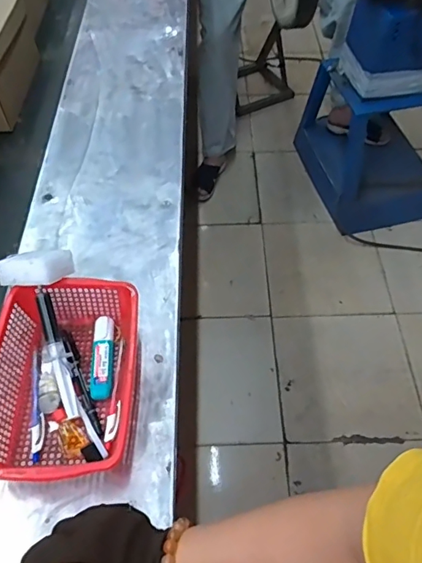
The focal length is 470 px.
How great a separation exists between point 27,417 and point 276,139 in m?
1.849

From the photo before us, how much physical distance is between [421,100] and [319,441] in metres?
1.034

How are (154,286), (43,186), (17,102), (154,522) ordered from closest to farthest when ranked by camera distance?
1. (154,522)
2. (154,286)
3. (43,186)
4. (17,102)

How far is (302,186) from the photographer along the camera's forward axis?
1804mm

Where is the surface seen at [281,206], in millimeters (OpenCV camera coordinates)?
(266, -283, 1775)

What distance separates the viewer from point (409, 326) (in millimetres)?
1487

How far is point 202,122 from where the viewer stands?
1.793 m

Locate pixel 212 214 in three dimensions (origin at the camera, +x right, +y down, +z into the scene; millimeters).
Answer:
(8, -248, 1750)

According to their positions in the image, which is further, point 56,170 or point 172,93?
point 172,93

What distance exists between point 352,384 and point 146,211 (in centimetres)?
90.8

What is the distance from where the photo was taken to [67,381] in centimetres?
54.1

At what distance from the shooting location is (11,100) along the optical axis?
2.853ft

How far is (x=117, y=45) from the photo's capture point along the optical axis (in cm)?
100.6

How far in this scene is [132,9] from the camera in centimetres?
105.7

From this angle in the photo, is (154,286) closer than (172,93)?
Yes

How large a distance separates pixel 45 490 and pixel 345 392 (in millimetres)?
1024

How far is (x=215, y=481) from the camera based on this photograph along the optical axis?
1.227 metres

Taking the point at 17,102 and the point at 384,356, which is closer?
the point at 17,102

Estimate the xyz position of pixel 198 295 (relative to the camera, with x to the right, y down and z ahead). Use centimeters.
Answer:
(-4.0, 4.6, 157.7)

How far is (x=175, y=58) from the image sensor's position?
3.261 ft

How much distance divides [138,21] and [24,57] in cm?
26.7

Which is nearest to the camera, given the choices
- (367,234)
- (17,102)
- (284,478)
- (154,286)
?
(154,286)

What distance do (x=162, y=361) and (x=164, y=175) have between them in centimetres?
33.2
